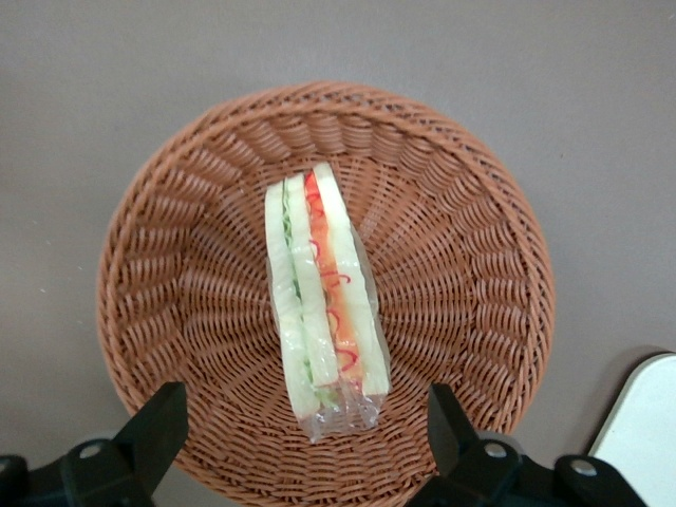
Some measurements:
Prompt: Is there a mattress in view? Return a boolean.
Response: False

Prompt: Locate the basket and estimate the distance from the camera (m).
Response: 454,254, 0.29 m

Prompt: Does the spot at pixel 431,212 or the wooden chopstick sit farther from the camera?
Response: No wooden chopstick visible.

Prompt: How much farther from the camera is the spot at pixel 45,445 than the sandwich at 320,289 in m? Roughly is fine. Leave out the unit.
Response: 0.13

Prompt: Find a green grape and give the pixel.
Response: Can't see any green grape.

